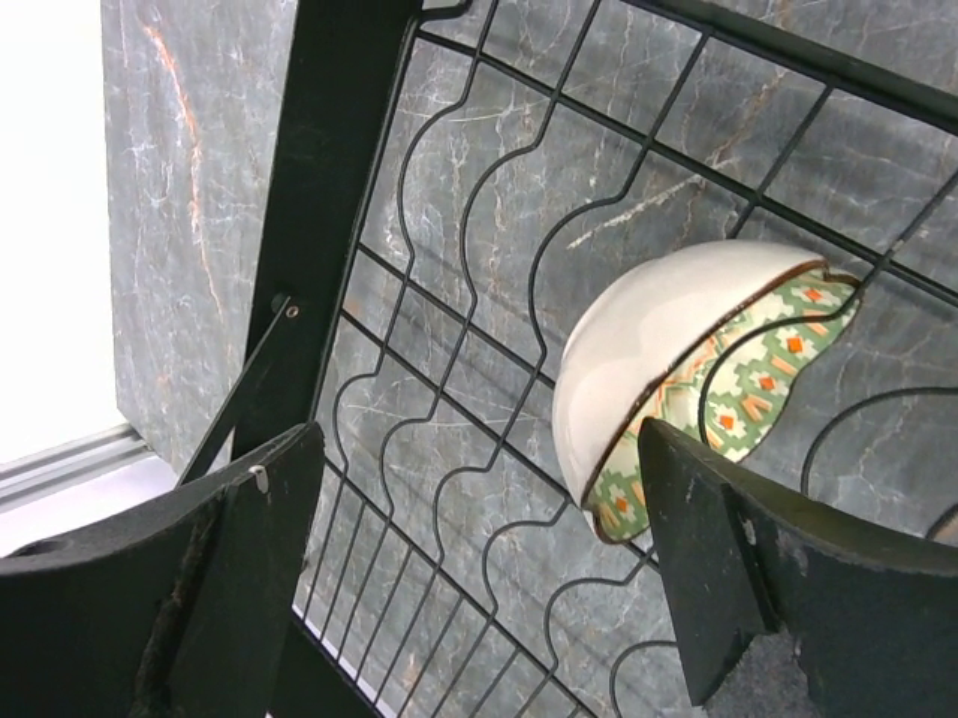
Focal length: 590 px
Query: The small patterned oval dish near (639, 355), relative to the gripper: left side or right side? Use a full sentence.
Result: Horizontally, the small patterned oval dish is offset from the gripper to the right.
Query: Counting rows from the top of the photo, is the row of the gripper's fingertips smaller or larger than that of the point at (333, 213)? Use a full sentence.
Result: The row number is larger for the gripper's fingertips.
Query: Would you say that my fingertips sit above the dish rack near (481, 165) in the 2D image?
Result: No.
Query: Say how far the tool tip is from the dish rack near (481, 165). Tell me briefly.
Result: The dish rack sits 13.3 centimeters from the gripper's fingertips.
